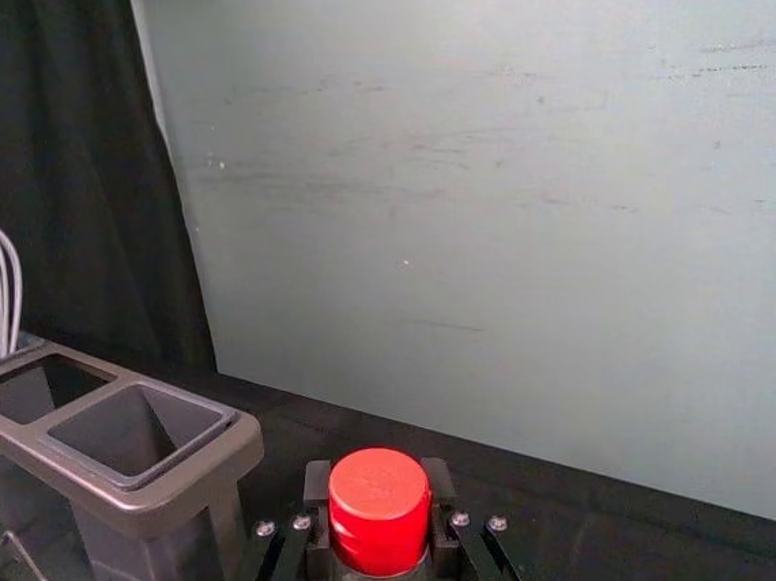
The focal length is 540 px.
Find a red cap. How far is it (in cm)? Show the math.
Position in the image: (377, 486)
Endpoints: (379, 449), (379, 574)
Size in the image = 574 − 449 = 125 px
Actual size ≈ 2.7 cm
Depth = focal length × actual size / size in the image = 540 × 2.7 / 125 = 11.7 cm
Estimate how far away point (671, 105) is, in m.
0.534
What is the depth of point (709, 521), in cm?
33.6
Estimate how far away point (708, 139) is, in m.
0.527
